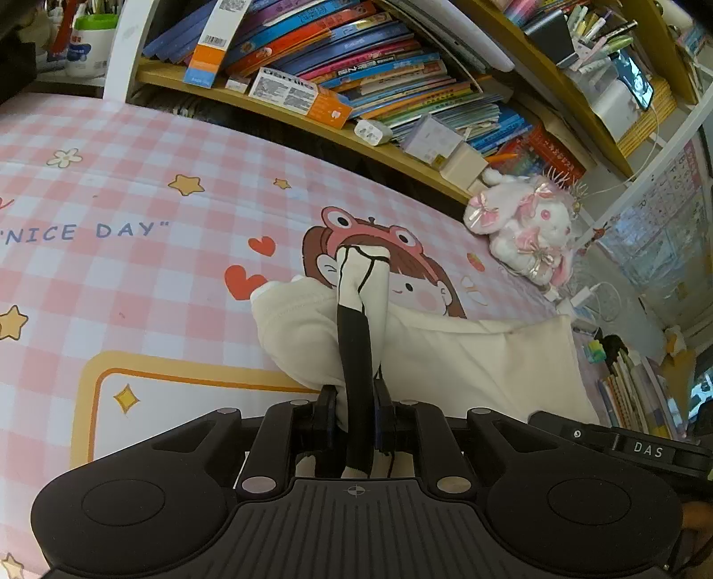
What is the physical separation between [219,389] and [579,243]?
803 mm

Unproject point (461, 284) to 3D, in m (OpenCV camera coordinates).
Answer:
(0.134, -0.029, 0.415)

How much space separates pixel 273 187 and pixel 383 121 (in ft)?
0.87

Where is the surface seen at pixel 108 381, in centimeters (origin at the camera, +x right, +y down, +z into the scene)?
(-13.9, 4.2, 14.4)

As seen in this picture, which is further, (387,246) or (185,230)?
(387,246)

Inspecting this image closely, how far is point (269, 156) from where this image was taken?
1.220ft

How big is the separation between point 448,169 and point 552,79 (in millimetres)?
261

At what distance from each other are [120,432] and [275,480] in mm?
134

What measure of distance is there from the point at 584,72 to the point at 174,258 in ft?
1.96

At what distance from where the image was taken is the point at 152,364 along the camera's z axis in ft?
0.55

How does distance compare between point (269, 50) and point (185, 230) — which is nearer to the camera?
point (185, 230)

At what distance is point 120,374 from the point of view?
15.1cm

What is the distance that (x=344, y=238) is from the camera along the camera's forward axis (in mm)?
342

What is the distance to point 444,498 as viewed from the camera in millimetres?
56

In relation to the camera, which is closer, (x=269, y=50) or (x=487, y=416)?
(x=487, y=416)

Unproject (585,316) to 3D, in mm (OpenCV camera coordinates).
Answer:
(479, 19, 583)

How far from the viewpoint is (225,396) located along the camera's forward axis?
0.18 m

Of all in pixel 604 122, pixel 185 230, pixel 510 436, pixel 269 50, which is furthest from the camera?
pixel 604 122

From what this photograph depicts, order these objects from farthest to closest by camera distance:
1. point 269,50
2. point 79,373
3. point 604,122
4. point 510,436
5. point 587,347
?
point 587,347 > point 604,122 > point 269,50 > point 79,373 > point 510,436

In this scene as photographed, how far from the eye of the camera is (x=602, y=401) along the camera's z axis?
1.534 ft

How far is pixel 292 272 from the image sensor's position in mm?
271

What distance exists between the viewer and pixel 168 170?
26.7 centimetres
